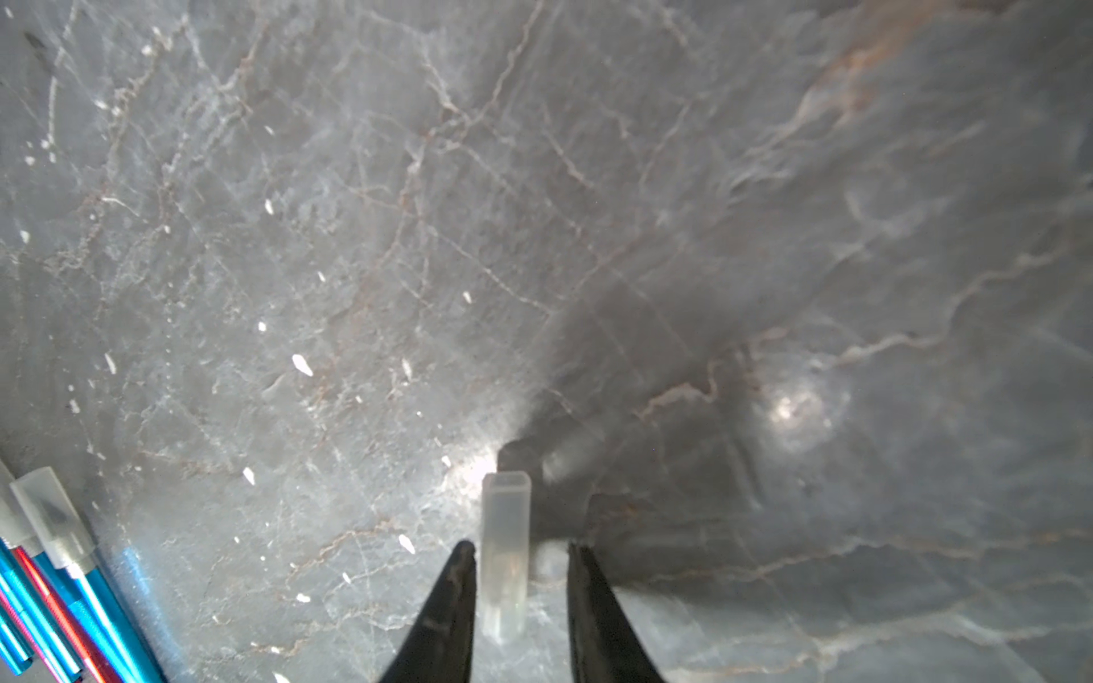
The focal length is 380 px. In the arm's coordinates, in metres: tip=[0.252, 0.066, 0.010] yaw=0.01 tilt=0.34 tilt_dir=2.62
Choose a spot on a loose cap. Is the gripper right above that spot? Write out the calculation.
Loose cap: at (504, 533)
Spot straight below the gripper: (532, 551)
Offset right in the picture ~ -0.007 m
Offset up in the picture ~ 0.004 m
Picture right, in the arm's axes = (cos(yaw), sin(yaw)) = (cos(0.01), sin(0.01)) = (1.000, 0.010)
Picture up, in the arm's axes = (-sin(yaw), cos(yaw)) = (-0.010, 1.000)
Move = offset right * picture right + offset up * picture up = -0.007 * (1.000, 0.010) + 0.004 * (-0.010, 1.000) = (-0.007, 0.004) m
Goal = tip + move = (0.252, 0.066) + (-0.007, 0.004) = (0.245, 0.070) m
Distance to move = sqrt((-0.007)**2 + 0.004**2) = 0.008 m
Lined up (within 0.02 m)? 0.008 < 0.02, so yes
